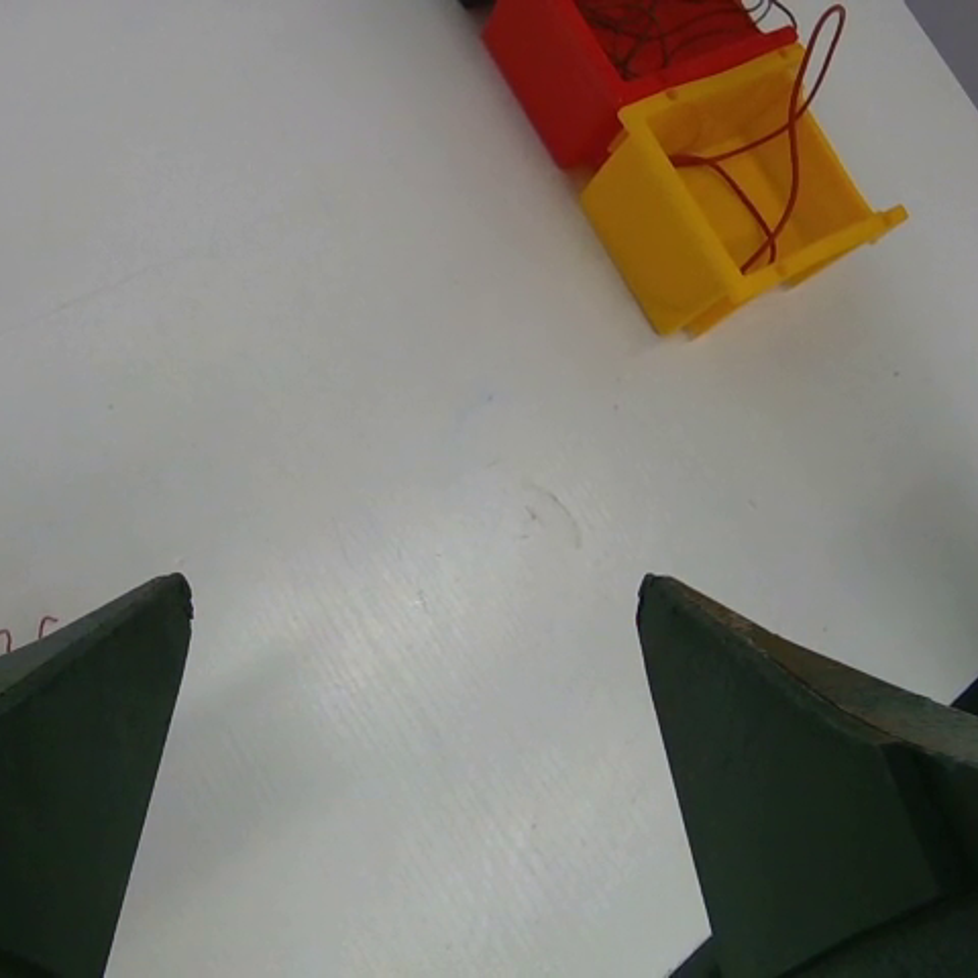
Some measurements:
left/right shift for the red bin seen at column 559, row 66 (cm): right: 7.8
Euclidean distance to the yellow plastic bin seen at column 675, row 229 from fingertips (cm): 35.3
the red bin seen at column 559, row 66 distance along gripper axis (cm): 38.7
